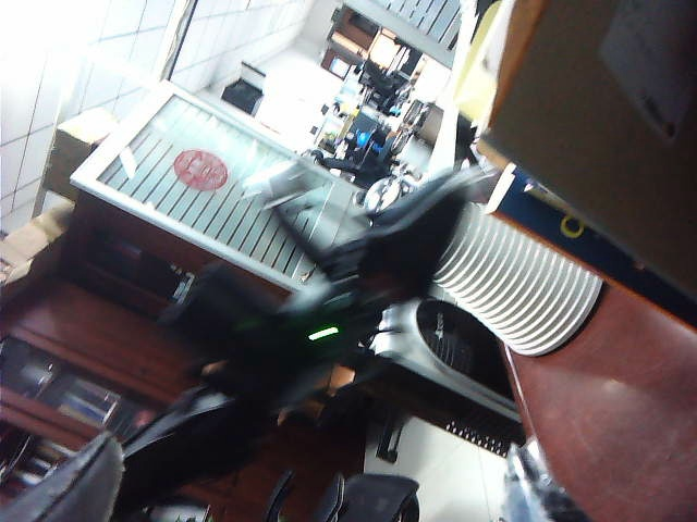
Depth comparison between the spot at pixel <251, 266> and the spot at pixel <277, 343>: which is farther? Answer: I think the spot at pixel <251, 266>.
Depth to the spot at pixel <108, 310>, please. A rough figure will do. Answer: Close to 2.7 meters.
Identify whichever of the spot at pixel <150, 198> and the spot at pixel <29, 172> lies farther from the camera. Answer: That would be the spot at pixel <29, 172>.
